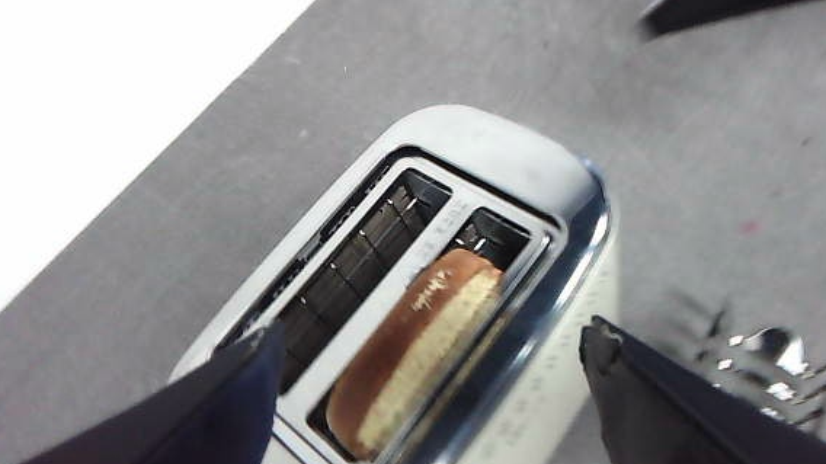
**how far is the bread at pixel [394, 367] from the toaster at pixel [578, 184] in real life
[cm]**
13.5 cm

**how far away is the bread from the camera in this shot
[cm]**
31.4 cm

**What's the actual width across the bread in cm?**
4.0 cm

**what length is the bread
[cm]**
10.9 cm

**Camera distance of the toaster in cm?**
35.0 cm

